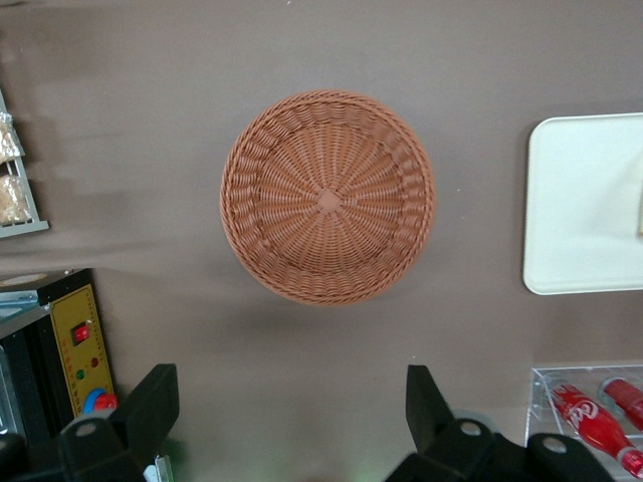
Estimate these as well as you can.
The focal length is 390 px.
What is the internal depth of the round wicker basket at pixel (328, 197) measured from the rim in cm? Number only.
4.3
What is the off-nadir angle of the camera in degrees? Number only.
10
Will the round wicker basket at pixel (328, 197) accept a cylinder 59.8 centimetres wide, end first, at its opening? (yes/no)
No.
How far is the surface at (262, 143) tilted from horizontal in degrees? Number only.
53
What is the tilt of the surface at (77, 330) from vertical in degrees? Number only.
1
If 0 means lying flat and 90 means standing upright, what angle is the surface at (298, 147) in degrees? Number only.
1
